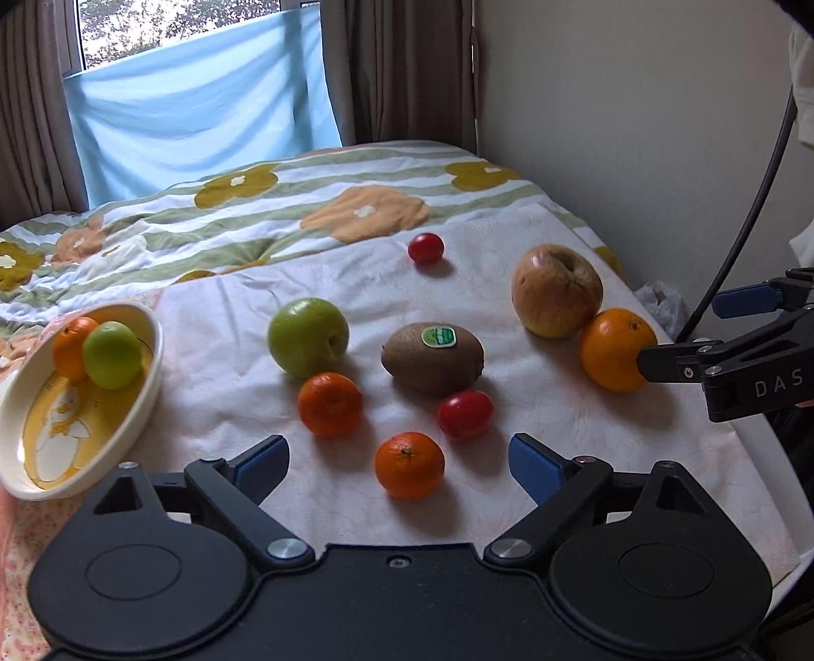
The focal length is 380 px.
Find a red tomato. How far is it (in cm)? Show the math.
Pixel: (464, 414)
Endpoints: (440, 428), (492, 402)
Apparent span = √((492 − 440)² + (428 − 402)²) = 58 px
Physical span ≈ 3.4 cm
Depth = focal length × physical span / apparent span = 380 × 3.4 / 58 = 22.3 cm
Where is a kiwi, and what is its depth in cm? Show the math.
Pixel: (432, 357)
Endpoints: (380, 357), (483, 362)
Apparent span = √((483 − 380)² + (362 − 357)²) = 103 px
Physical span ≈ 6.5 cm
Depth = focal length × physical span / apparent span = 380 × 6.5 / 103 = 24.0 cm
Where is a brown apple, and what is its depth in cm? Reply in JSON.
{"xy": [556, 289], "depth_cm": 23.8}
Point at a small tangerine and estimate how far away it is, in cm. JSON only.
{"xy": [409, 463], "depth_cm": 18.2}
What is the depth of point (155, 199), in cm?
92.2
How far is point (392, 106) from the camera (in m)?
1.234
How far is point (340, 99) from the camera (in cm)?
118.8
